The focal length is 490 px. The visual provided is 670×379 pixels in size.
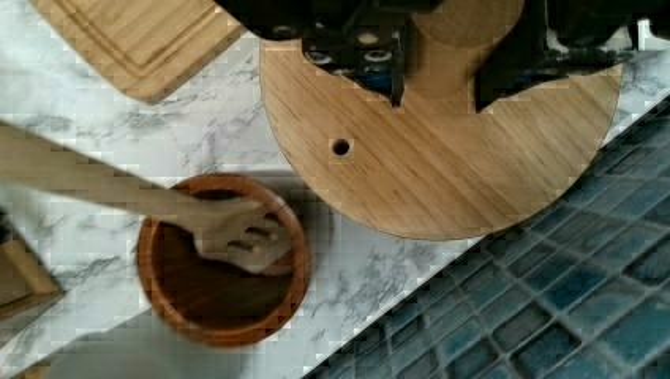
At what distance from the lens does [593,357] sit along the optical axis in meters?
0.199

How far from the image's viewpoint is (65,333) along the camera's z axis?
0.409 metres

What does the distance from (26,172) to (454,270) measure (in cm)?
31.4

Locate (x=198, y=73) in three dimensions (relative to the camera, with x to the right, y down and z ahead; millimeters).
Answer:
(-115, -88, 389)

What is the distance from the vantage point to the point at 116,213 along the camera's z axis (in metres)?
0.402

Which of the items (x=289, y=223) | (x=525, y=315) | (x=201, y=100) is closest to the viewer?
(x=289, y=223)

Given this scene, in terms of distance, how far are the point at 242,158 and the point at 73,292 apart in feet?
0.597

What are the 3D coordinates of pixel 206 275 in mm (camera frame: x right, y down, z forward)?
(-86, 57, 308)

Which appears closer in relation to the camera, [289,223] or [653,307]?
[653,307]

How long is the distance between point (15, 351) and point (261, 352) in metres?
0.211

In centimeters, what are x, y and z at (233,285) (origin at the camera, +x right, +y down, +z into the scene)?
(-7.3, 6.7, 32.6)

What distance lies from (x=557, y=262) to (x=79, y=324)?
0.372 metres

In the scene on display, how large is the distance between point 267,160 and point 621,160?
265mm

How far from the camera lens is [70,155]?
174 millimetres

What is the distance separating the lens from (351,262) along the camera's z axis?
392 mm

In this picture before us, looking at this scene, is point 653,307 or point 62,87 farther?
point 62,87

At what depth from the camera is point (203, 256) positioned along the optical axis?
316 mm

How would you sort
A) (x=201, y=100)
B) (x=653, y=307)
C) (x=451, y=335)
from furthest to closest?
1. (x=201, y=100)
2. (x=451, y=335)
3. (x=653, y=307)

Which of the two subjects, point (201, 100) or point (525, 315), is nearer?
point (525, 315)

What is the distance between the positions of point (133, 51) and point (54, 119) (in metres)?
0.094

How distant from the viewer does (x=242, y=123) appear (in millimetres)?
389

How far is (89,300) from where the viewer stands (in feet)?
1.333

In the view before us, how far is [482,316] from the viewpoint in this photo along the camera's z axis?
29.9 cm
